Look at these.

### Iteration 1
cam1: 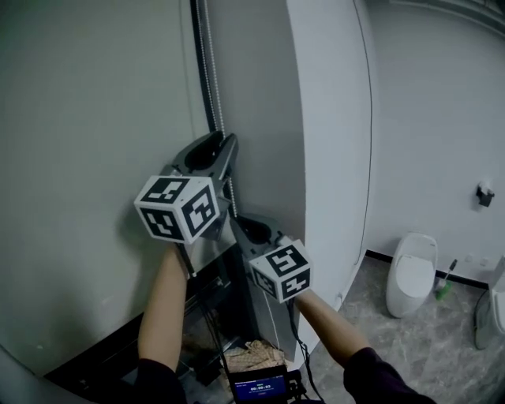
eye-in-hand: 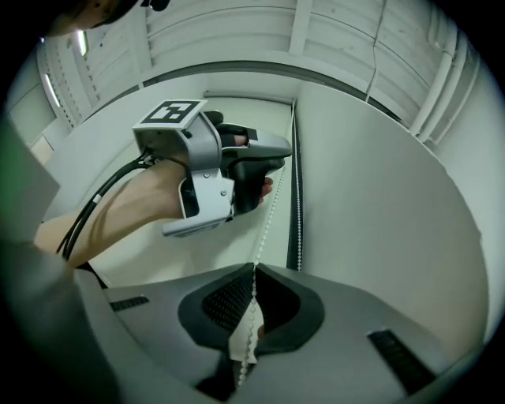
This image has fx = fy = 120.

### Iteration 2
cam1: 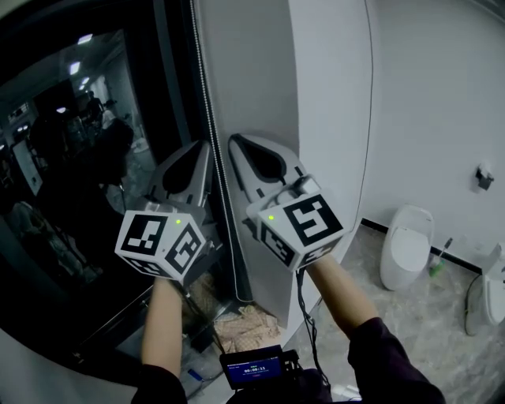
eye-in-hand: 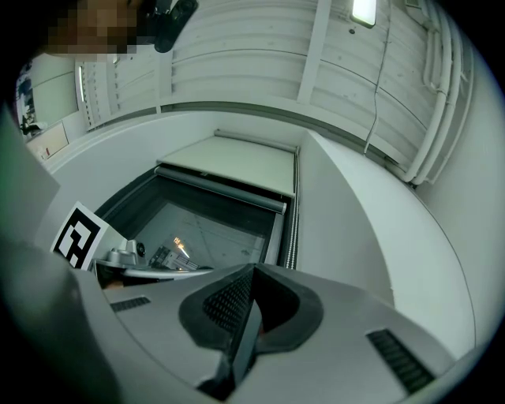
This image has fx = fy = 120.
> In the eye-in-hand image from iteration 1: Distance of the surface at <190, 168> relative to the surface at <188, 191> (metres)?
0.027 m
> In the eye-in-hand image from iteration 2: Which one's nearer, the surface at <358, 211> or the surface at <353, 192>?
the surface at <358, 211>
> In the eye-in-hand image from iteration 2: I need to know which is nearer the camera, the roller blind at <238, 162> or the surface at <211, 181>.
the surface at <211, 181>
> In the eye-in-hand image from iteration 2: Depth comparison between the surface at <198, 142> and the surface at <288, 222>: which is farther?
the surface at <198, 142>
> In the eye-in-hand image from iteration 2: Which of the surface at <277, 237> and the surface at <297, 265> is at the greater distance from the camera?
the surface at <277, 237>
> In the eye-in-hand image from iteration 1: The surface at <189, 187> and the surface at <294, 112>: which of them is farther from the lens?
the surface at <294, 112>
